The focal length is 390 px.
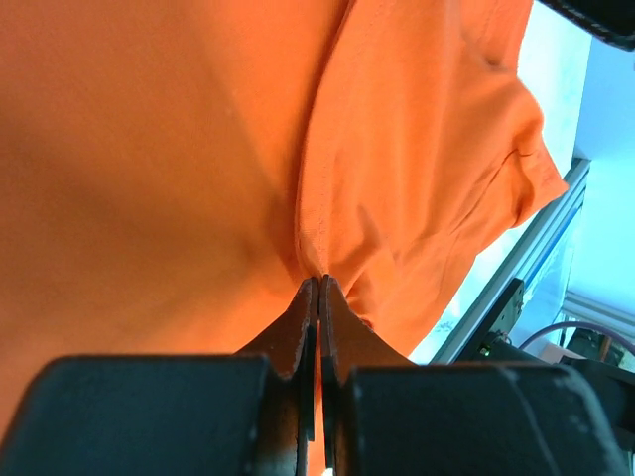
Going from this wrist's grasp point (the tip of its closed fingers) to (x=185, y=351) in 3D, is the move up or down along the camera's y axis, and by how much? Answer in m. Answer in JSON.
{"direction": "down", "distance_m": 0.024}

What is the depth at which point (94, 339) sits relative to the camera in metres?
0.120

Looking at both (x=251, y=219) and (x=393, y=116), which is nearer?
(x=251, y=219)

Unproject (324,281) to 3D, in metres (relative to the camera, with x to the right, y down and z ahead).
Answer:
(0.001, 0.015, 0.140)

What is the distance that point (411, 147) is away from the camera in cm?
20.0

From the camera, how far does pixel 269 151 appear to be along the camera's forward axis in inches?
5.64

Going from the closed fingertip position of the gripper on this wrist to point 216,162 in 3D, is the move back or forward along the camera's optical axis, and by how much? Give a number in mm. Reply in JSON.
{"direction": "back", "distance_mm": 19}

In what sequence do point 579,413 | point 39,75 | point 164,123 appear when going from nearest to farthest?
point 579,413 < point 39,75 < point 164,123

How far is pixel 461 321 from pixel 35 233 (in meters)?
0.340

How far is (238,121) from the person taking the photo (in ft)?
0.429

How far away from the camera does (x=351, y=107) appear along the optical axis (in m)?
0.164

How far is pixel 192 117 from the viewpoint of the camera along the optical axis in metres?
0.119

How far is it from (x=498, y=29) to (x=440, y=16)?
7.1 cm

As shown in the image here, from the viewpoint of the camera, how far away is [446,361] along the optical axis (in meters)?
0.357

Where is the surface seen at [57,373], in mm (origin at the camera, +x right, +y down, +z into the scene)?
(-23, 12, 33)

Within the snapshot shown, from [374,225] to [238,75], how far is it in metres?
0.098

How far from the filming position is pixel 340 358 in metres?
0.076

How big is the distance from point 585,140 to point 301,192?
1.617ft

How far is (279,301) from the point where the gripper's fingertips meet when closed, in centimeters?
3.1

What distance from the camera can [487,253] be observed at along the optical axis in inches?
13.53

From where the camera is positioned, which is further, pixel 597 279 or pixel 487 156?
pixel 597 279

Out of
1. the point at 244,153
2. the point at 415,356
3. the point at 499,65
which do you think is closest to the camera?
the point at 244,153

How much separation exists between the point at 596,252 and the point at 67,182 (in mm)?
693

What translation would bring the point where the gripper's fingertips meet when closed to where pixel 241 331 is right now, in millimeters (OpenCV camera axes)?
(-33, 20, 13)

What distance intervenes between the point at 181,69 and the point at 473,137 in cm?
16.9

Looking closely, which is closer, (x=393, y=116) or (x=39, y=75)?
(x=39, y=75)

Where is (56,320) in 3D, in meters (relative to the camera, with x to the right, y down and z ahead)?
(-0.077, 0.023, 0.111)
